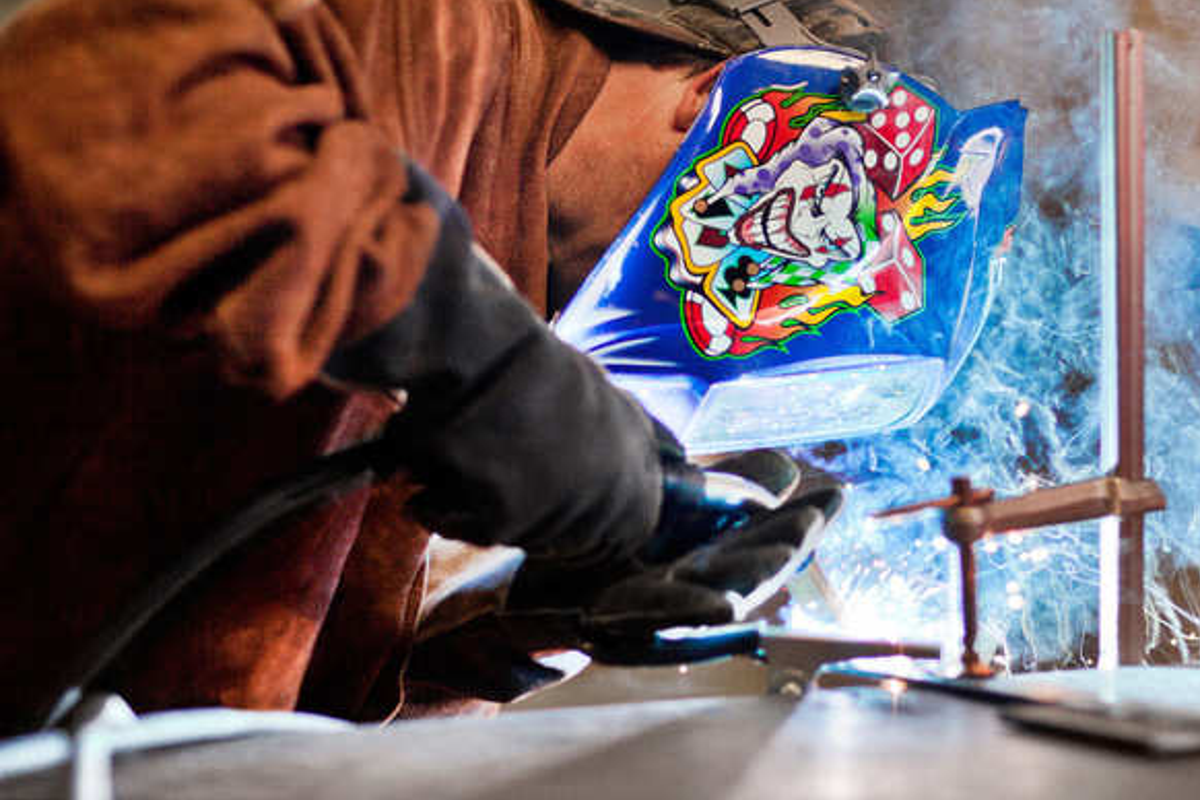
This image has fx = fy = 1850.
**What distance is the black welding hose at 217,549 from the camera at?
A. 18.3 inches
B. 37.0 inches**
B.

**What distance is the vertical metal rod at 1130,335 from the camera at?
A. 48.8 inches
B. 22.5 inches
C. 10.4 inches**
A.

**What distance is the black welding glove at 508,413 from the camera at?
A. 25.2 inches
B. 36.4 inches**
B.

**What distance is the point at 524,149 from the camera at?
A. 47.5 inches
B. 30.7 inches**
A.

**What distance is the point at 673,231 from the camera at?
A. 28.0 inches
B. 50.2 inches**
B.

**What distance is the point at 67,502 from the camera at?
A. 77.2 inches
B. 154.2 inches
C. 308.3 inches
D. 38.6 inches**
D.

